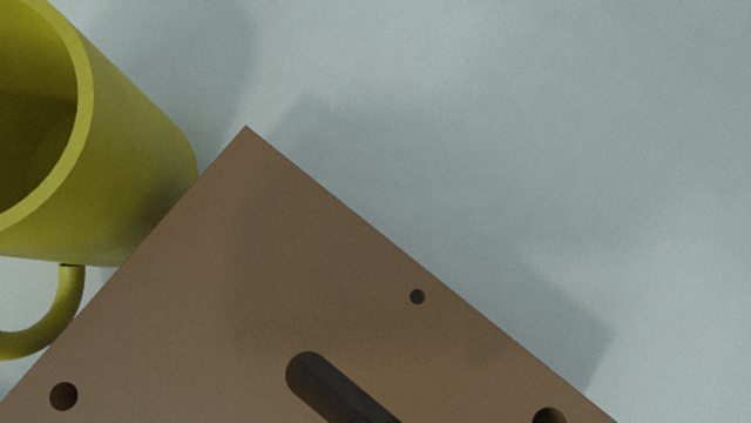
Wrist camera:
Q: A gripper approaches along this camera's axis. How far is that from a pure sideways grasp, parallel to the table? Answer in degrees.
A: 81
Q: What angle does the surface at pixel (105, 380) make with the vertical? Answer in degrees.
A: 90
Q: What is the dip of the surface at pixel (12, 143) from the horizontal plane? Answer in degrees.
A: 90
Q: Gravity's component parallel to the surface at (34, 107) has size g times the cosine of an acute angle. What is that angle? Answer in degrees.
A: 0
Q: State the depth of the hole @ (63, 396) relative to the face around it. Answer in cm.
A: 1.6
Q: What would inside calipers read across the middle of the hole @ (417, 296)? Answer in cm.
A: 0.6
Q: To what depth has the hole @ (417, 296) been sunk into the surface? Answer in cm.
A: 1.0
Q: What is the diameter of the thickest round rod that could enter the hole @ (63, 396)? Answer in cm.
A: 1.0
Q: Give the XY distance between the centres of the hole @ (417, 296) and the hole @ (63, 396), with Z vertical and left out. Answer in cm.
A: 12.6
